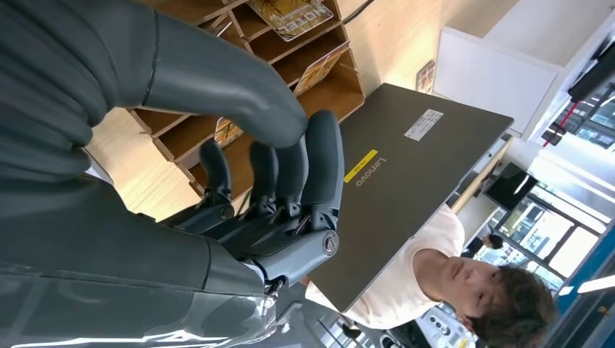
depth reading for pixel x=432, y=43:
0.634 meters
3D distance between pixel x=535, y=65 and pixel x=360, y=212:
0.424 meters
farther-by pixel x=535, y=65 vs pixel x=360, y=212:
0.108 meters
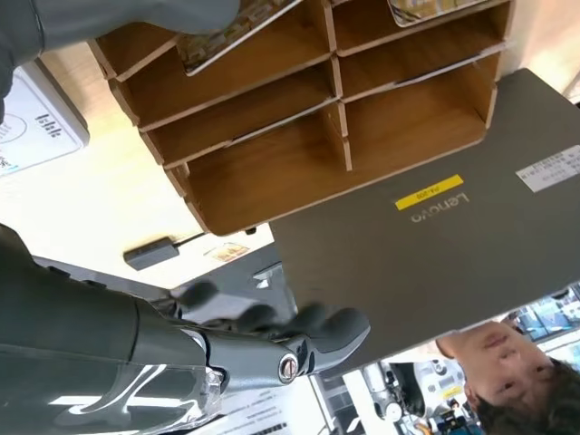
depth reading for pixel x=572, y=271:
0.342 meters
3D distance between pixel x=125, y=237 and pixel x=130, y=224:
0.036 meters
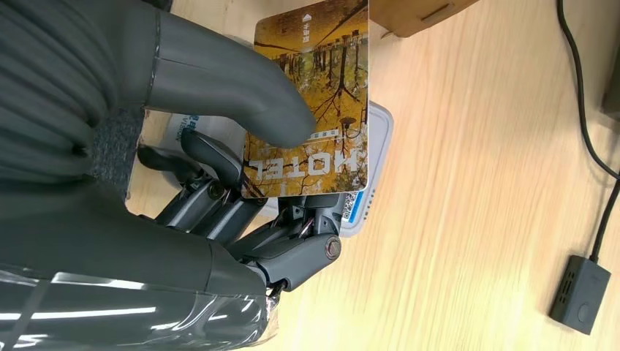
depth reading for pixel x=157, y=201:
0.203 meters
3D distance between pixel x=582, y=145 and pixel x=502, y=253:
0.138 meters
